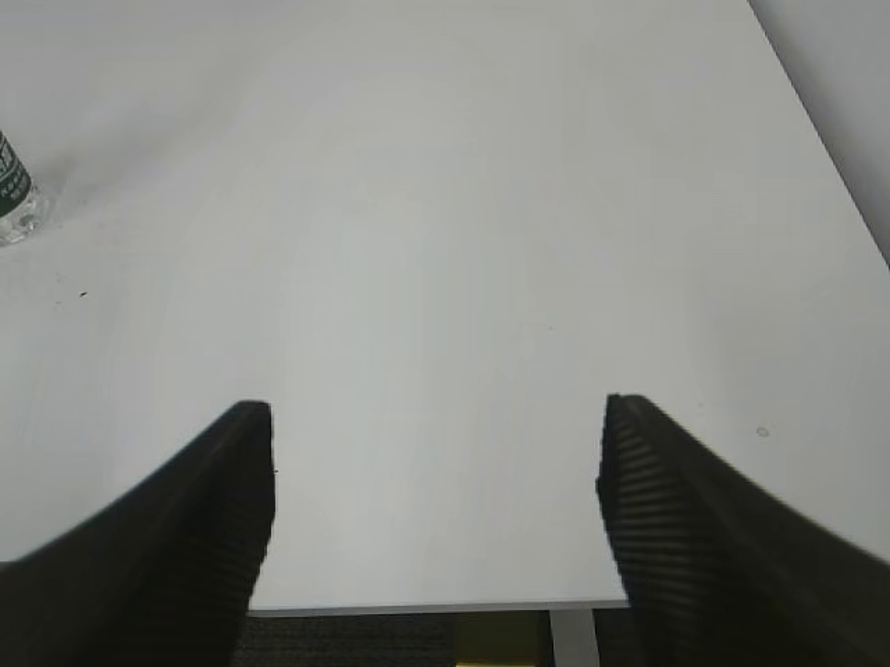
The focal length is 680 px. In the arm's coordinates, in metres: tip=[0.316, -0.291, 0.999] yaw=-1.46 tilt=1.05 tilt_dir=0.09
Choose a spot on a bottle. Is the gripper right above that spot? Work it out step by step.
Bottle: at (22, 202)
Going straight down, the gripper lands at: (415, 663)
Offset right in the image ≈ -0.242 m
Offset up in the image ≈ 0.254 m
Image right, in the arm's axes = (cos(yaw), sin(yaw)) = (cos(-1.46), sin(-1.46)) = (0.111, -0.994)
Image up, in the arm's axes = (-sin(yaw), cos(yaw)) = (0.994, 0.111)
Move = offset right * image right + offset up * image up = -0.242 * (0.111, -0.994) + 0.254 * (0.994, 0.111) = (0.226, 0.269) m
New position = tip + move = (0.316, -0.291) + (0.226, 0.269) = (0.542, -0.022) m
Distance to move = sqrt(0.226^2 + 0.269^2) = 0.351 m
Lined up (within 0.02 m)? 0.351 >= 0.02, so no
